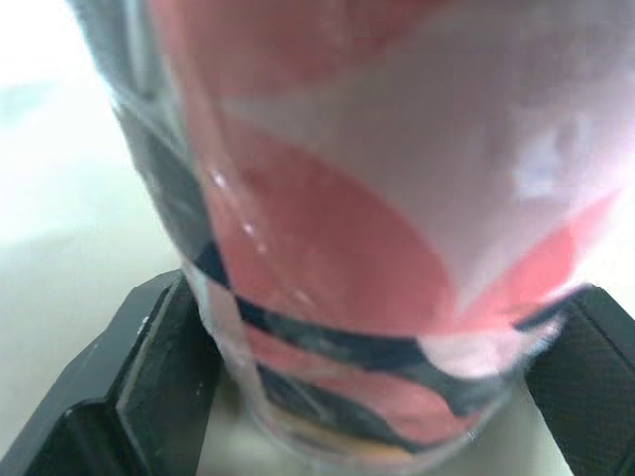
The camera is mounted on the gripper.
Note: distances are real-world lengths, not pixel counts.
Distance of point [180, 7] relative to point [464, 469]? 3.5 inches
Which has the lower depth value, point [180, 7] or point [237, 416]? point [180, 7]
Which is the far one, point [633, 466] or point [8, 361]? point [8, 361]
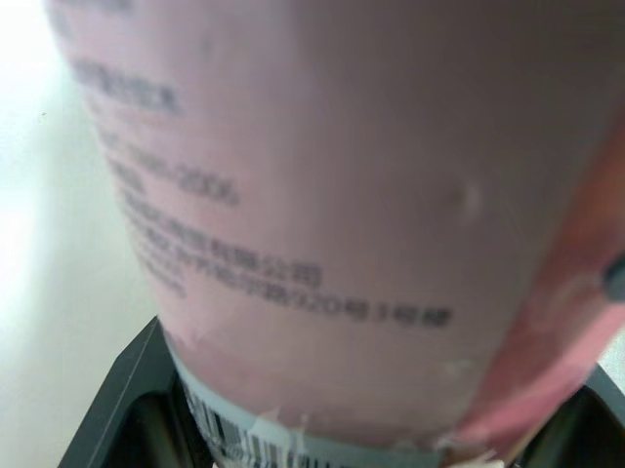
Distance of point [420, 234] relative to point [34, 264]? 5.2 inches
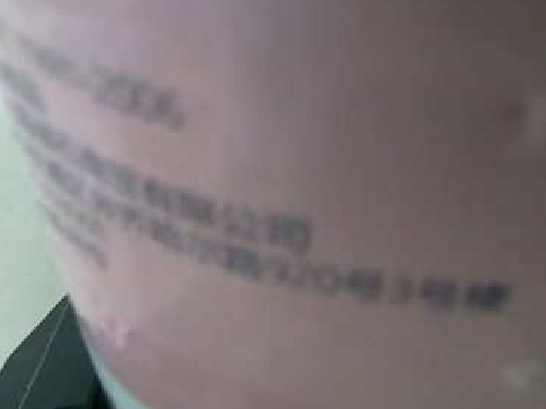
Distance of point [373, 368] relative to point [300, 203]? 0.7 inches
